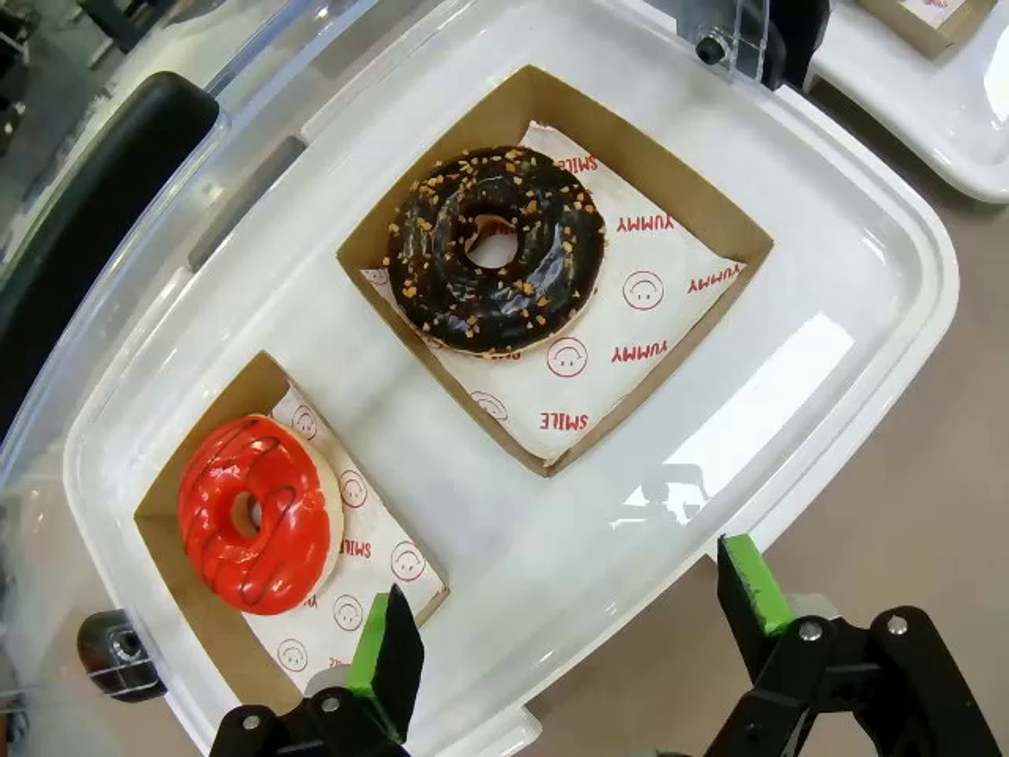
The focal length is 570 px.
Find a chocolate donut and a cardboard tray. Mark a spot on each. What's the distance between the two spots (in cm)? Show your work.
Chocolate donut: at (475, 308), depth: about 23.0 cm
Cardboard tray: at (530, 95), depth: about 25.2 cm
Offset across the image: about 11.2 cm
Depth offset = 25.2 - 23.0 = 2.2 cm
Total distance = sqrt(offset across the image^2 + depth offset^2) = sqrt(11.2^2 + 2.2^2) = 11.4 cm
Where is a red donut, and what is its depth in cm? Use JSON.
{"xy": [264, 571], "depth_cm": 23.5}
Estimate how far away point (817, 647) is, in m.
0.08
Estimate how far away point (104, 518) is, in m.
0.28
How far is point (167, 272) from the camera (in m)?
0.29
